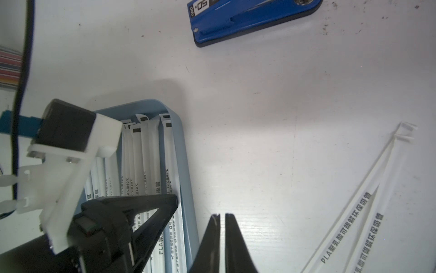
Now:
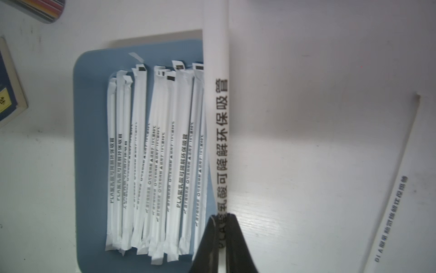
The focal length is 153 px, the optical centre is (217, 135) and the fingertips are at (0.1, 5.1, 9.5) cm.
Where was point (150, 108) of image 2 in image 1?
[121, 161]
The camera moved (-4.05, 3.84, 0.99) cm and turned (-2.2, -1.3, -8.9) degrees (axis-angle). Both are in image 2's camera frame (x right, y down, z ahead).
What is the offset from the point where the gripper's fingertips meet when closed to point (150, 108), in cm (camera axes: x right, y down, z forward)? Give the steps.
Same point in image 1: (121, 161)
Lens distortion: small, but non-square pixels can throw off triangulation
Depth: about 20.4 cm
Right of the camera: about -8.9 cm
Down from the camera: about -3.4 cm
Offset = (right, down, depth) - fingertips = (-8.9, -3.4, 20.4) - (0.1, 5.1, 9.5) = (-9.0, -8.5, 10.9) cm
Between the fingers? no
